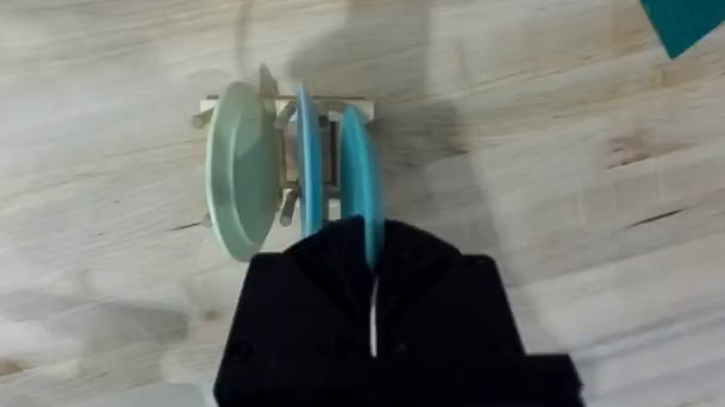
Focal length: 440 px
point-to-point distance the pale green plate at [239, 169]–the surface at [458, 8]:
203 millimeters
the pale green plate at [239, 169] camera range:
250 millimeters
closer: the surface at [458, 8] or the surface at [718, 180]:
The surface at [458, 8]
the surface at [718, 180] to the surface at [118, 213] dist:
512 millimeters
